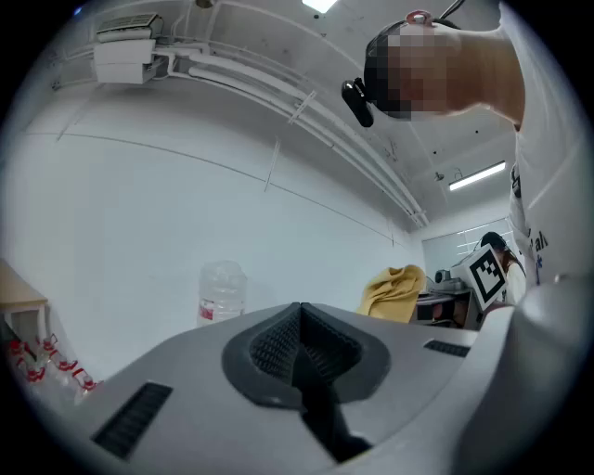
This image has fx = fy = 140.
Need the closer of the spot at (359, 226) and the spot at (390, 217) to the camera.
spot at (359, 226)

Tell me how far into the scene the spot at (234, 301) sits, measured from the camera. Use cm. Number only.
63

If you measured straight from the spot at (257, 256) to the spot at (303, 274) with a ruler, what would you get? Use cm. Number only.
42

